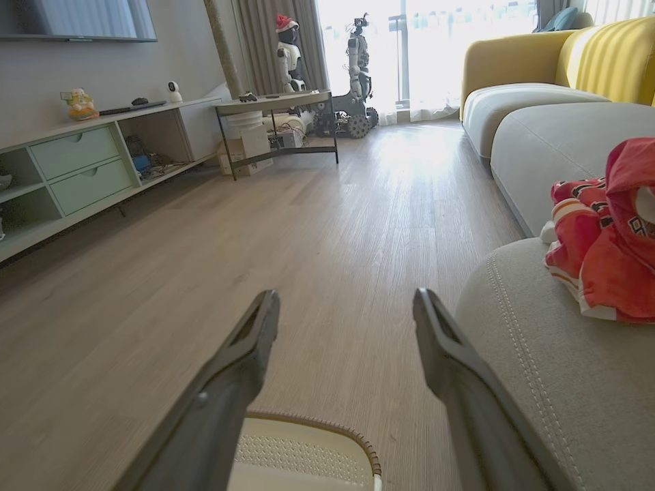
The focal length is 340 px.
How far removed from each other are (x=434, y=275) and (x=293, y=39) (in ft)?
9.940

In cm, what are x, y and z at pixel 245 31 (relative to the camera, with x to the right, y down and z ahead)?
(-82.8, -217.5, 346.2)

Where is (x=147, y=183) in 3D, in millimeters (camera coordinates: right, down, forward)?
(-985, -342, 1902)

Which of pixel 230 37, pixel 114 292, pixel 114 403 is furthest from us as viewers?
pixel 230 37

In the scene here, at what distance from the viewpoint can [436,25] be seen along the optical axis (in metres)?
3.338

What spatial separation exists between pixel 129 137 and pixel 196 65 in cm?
102.1

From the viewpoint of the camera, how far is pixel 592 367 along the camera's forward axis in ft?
0.900

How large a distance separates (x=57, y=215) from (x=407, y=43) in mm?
3443

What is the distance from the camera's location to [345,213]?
62.72 inches

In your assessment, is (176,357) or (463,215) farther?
(463,215)

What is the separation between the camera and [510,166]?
1.225 metres

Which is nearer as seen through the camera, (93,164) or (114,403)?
(114,403)

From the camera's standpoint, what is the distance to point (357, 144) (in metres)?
3.008

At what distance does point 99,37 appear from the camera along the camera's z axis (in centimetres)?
197.8

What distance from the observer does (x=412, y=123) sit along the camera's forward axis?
3.671 m

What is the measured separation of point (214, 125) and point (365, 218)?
58.94 inches

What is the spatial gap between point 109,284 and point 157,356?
56.9cm

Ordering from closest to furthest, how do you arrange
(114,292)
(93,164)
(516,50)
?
(114,292), (93,164), (516,50)

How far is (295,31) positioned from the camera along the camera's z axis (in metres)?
3.186

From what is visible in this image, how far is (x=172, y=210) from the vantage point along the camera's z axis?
2.009 meters

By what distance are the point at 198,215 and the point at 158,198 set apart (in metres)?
0.597

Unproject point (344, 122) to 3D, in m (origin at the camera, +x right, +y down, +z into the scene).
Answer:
(0.172, -1.206, 3.328)

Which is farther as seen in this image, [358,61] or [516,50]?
[358,61]
